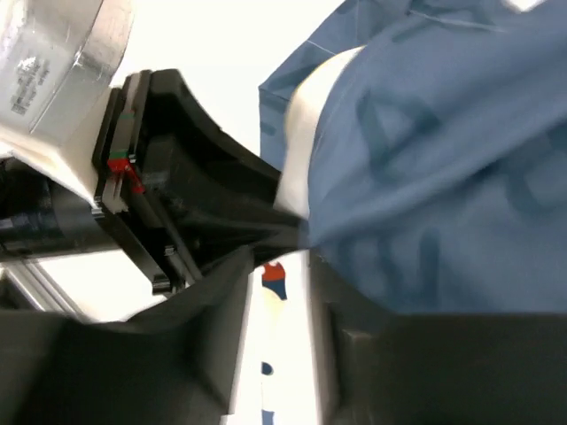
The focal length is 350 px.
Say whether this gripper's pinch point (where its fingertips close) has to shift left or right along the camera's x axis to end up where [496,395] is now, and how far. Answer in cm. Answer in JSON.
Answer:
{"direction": "right", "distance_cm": 2.3}

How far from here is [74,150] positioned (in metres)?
0.124

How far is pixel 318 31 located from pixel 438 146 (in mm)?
167

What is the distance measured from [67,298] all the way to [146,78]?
402 millimetres

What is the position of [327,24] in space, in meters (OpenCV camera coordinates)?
(0.033, -0.160, 0.291)

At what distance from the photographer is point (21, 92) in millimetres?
100

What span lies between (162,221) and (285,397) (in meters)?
0.277

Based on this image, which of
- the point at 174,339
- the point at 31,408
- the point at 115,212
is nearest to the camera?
the point at 31,408

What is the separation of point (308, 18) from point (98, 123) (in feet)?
0.739

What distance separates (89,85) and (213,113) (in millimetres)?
245

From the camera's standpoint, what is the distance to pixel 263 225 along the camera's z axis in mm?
184

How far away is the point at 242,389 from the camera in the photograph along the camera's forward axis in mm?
374

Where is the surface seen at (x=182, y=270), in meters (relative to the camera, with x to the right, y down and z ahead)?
(-0.057, 0.031, 0.187)

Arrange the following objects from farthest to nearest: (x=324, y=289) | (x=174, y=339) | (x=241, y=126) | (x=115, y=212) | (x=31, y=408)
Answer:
(x=241, y=126)
(x=115, y=212)
(x=324, y=289)
(x=174, y=339)
(x=31, y=408)

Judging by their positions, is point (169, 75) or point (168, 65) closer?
point (169, 75)

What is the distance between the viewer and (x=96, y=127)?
0.138 metres

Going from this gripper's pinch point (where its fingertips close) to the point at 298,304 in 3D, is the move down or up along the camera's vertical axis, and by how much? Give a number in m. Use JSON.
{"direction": "down", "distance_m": 0.070}

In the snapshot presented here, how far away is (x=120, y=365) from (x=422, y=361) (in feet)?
0.115

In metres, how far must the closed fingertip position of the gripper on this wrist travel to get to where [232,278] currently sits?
0.046

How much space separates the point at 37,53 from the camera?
0.308 ft

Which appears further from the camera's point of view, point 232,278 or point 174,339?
point 232,278

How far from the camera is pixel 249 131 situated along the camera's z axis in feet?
1.086

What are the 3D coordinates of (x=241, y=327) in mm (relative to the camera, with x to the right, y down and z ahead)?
(-16, 38, 117)

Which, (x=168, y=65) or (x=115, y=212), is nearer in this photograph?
(x=115, y=212)

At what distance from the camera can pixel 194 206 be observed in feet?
0.493

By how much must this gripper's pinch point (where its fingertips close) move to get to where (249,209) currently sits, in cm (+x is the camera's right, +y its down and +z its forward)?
(-1.4, -2.1, 3.0)

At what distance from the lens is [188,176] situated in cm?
15.0
